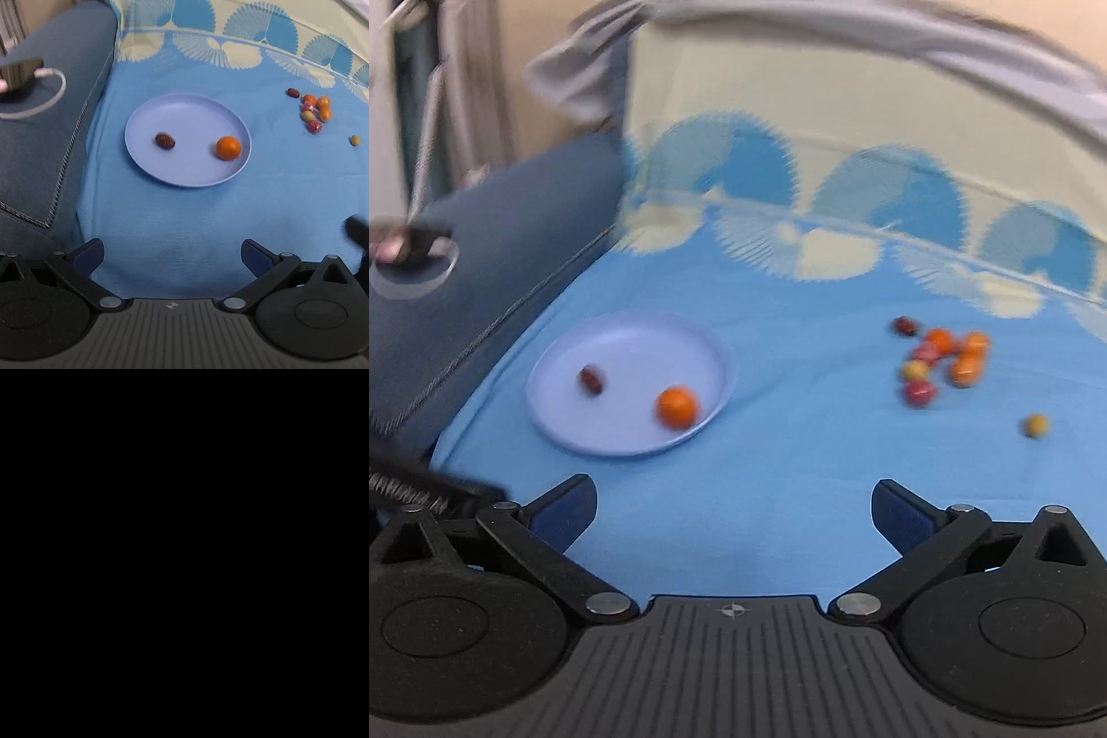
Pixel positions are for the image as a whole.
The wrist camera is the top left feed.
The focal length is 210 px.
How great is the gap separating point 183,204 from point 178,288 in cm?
11.1

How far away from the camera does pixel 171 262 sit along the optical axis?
246 mm

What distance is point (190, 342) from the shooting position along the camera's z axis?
4.3cm

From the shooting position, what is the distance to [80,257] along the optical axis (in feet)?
0.322

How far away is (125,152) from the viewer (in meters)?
0.314

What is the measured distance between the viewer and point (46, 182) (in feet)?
0.663

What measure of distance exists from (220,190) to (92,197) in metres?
0.181

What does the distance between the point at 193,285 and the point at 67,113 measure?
28.8 centimetres

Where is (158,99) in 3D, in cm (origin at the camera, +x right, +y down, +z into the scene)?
(-4.5, -15.3, 35.7)

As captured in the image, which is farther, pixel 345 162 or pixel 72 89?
pixel 345 162

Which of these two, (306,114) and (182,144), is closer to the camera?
(182,144)

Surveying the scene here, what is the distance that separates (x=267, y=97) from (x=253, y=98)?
0.136 ft

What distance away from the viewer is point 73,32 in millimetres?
291

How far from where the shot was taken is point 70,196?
243mm

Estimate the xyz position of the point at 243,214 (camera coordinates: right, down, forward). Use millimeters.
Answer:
(83, 42, 287)

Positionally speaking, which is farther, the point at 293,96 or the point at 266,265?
the point at 293,96

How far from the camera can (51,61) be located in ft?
0.747
